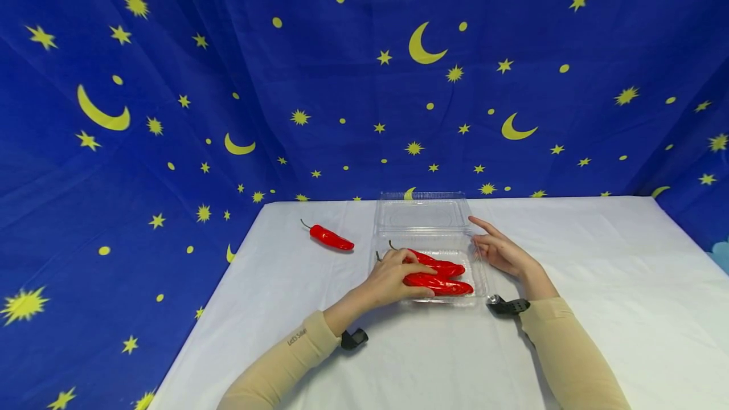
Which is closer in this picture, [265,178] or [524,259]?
[524,259]

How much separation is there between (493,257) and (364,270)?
0.893 ft

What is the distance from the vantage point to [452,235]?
63.1 centimetres

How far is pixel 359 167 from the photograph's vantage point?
2.238 feet

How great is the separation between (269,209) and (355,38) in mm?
524

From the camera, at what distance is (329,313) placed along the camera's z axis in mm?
415

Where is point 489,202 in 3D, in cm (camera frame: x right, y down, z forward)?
(31.7, -0.7, 69.5)

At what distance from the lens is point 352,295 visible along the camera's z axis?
432 millimetres

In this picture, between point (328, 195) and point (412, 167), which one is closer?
point (412, 167)

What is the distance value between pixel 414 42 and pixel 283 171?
432 millimetres

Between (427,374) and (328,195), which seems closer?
(427,374)

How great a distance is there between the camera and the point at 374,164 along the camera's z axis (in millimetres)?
674

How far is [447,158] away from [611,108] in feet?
1.057

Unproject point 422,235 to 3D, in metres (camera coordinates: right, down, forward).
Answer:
(0.132, 0.080, 0.638)

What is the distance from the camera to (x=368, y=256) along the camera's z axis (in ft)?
2.016

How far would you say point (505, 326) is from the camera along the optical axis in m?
0.474

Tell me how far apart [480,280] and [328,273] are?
1.031 feet

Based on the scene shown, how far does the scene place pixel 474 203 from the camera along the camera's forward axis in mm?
700

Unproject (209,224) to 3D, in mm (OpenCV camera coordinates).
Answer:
(-321, 45, 552)

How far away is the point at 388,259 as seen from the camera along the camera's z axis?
0.479 meters

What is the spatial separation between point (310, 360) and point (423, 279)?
8.74 inches

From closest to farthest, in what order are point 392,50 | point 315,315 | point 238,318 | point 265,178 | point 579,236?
point 315,315, point 392,50, point 238,318, point 579,236, point 265,178

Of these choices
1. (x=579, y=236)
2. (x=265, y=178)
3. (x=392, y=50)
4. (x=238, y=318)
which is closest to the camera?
(x=392, y=50)
